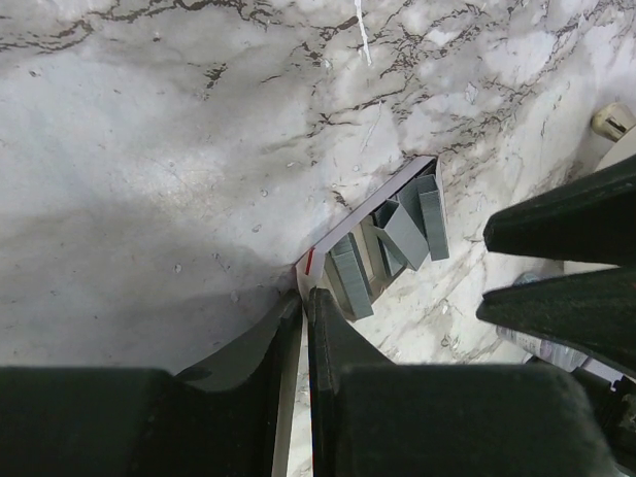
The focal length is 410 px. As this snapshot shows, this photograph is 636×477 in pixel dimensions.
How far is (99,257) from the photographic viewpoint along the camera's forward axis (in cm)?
10.1

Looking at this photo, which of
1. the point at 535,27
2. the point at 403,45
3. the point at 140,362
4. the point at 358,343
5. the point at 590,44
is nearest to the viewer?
the point at 358,343

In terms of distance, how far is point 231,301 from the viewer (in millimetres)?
133

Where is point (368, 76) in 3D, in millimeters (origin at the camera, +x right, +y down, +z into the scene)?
(18, -57, 142)

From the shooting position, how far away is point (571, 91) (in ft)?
0.876

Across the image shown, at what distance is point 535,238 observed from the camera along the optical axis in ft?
0.401

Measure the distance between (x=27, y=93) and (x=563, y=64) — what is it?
0.277 m

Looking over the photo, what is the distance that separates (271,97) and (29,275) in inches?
3.04

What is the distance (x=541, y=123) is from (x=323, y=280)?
0.190 meters

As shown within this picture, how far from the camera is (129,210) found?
0.336 ft

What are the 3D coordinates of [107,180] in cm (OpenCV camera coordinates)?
(-5.0, -1.4, 9.7)

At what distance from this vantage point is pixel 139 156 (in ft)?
0.328

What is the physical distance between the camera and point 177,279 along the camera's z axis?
11.7 centimetres

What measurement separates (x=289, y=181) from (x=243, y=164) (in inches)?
0.72

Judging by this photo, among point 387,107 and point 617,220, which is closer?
point 617,220

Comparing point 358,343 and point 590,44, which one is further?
point 590,44

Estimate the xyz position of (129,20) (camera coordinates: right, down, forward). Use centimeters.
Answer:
(-4.2, -4.8, 9.0)

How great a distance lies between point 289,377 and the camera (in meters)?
0.121

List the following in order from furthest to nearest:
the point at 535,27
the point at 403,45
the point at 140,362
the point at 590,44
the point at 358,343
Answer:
the point at 590,44, the point at 535,27, the point at 403,45, the point at 140,362, the point at 358,343

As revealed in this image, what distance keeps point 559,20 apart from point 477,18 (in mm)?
88

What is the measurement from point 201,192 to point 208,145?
0.51 inches

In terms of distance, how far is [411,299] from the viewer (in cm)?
21.1

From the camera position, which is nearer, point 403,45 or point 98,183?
point 98,183
